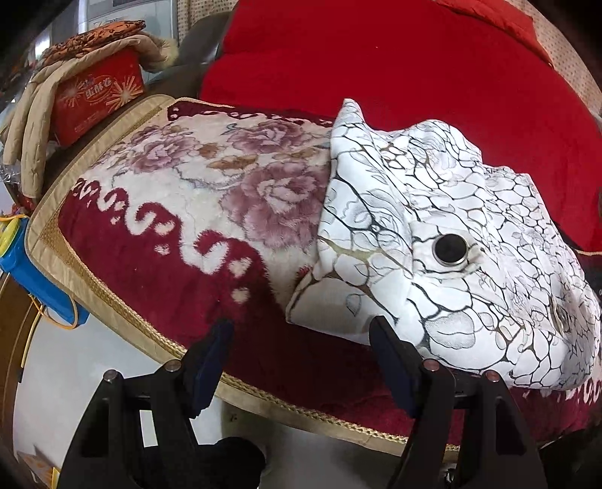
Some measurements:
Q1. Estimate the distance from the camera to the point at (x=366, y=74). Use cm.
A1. Approx. 38.8 cm

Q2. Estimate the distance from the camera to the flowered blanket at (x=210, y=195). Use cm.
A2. Approx. 23.9 cm

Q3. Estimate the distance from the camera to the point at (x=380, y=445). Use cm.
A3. Approx. 14.5 cm

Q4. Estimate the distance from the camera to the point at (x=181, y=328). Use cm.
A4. Approx. 17.9 cm

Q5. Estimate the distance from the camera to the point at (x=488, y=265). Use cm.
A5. Approx. 13.0 cm

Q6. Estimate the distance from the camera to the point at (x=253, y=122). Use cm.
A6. Approx. 38.7 cm

